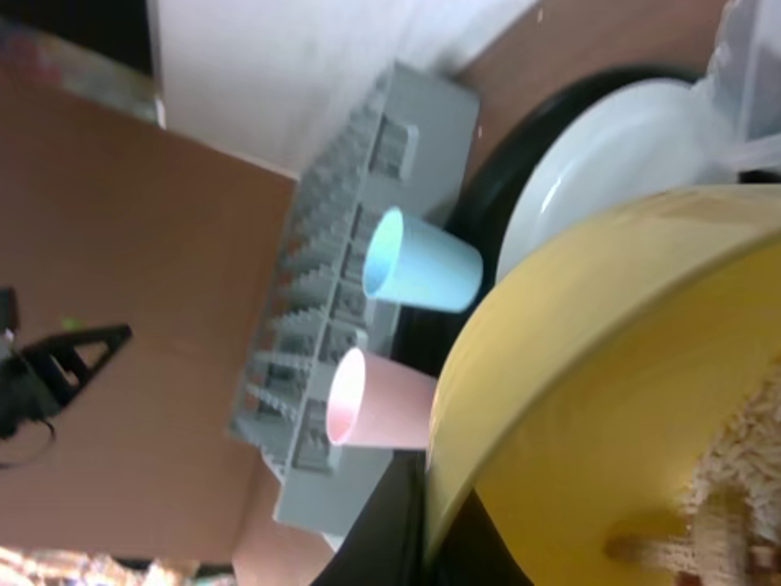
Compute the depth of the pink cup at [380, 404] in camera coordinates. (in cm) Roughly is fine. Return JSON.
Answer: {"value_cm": 40}
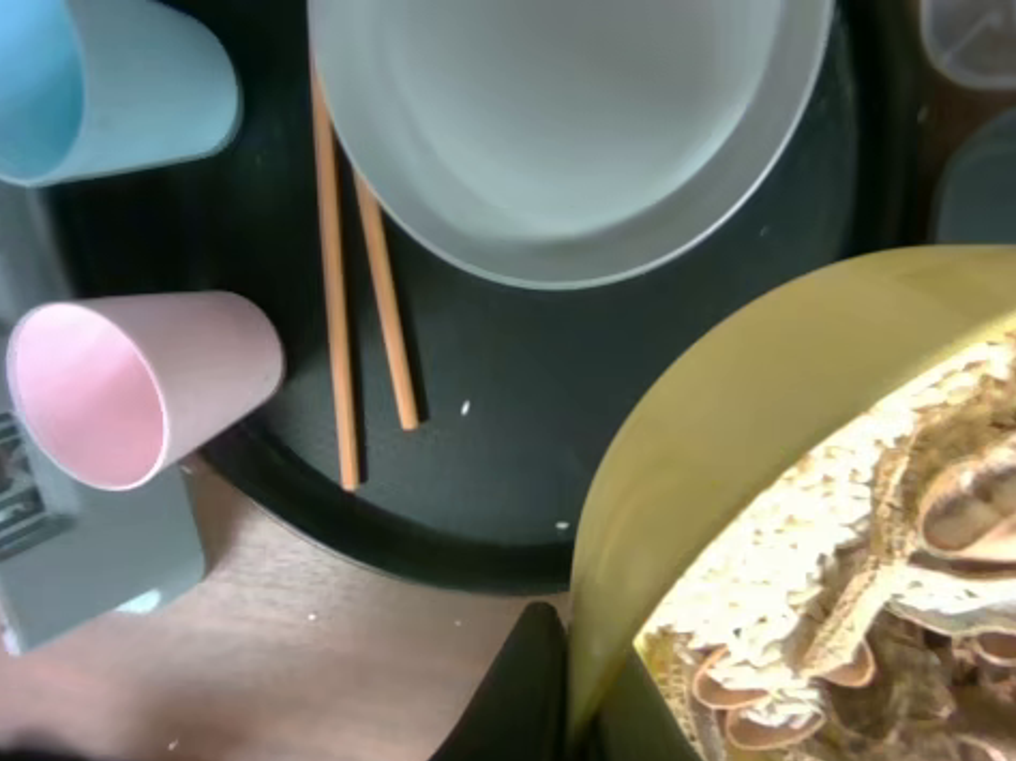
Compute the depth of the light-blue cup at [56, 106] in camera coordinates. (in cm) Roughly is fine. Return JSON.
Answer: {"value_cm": 26}
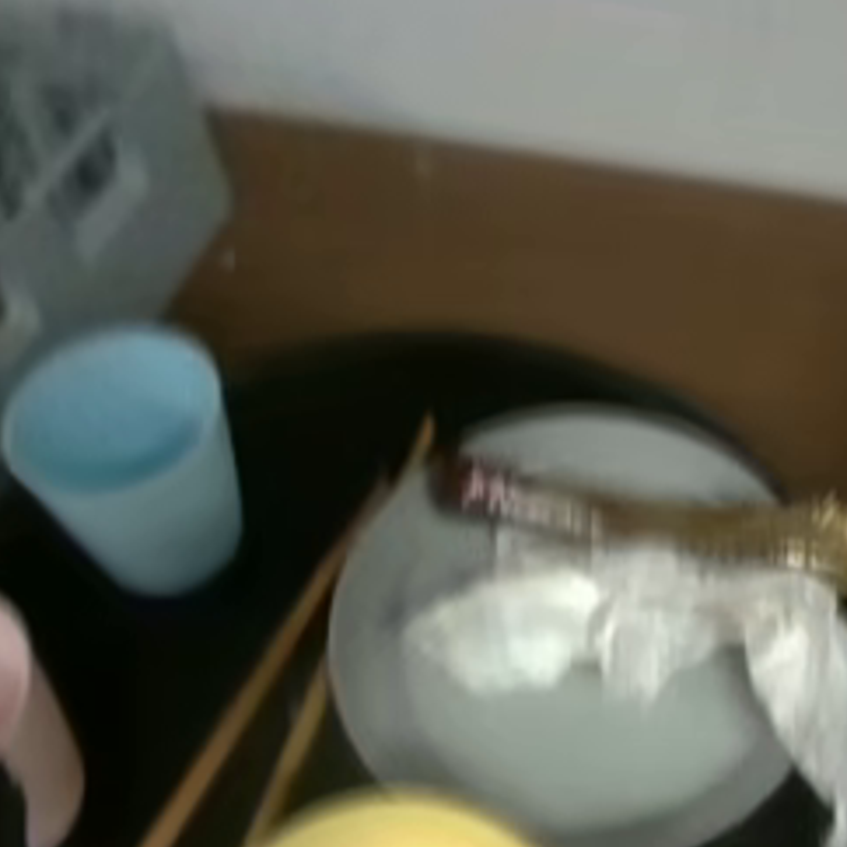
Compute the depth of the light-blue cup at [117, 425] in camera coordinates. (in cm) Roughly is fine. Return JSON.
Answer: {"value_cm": 44}
